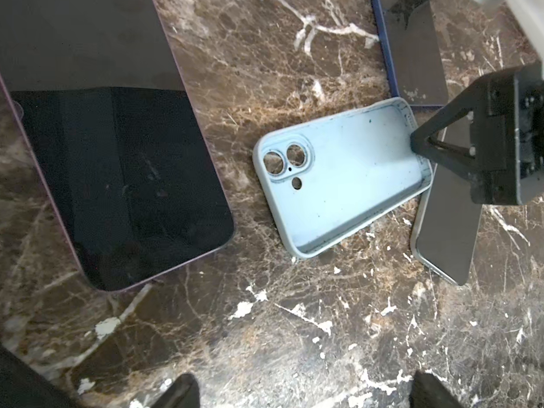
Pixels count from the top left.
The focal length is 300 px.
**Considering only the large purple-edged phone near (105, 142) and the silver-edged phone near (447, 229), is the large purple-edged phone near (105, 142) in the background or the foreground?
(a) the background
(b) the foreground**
(b)

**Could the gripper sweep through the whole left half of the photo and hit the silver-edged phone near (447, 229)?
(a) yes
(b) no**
(b)

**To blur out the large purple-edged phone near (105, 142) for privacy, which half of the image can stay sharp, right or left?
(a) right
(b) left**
(a)

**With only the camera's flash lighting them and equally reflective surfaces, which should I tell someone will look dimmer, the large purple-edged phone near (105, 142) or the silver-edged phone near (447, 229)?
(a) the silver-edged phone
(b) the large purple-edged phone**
(a)

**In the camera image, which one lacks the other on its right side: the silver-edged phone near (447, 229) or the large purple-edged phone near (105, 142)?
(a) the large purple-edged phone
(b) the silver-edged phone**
(b)

